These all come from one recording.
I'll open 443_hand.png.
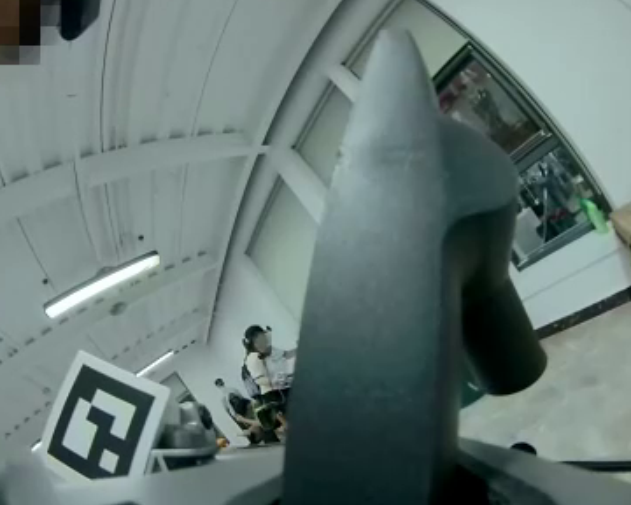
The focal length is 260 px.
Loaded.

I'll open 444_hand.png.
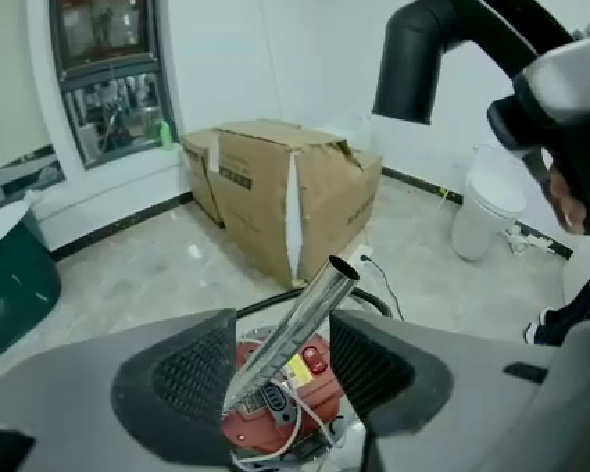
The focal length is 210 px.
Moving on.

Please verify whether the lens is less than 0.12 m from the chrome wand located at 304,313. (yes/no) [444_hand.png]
no
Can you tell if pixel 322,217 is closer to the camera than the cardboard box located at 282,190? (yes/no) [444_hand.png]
no
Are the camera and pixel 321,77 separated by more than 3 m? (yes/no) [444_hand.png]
no
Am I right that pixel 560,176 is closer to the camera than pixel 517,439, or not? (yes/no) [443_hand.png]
no
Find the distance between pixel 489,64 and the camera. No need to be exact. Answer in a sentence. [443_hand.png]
That's 1.3 m.
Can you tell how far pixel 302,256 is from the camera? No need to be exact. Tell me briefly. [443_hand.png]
Estimated at 3.0 m.
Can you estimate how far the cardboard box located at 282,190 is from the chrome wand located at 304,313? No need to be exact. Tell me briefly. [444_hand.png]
Somewhere around 0.5 m.
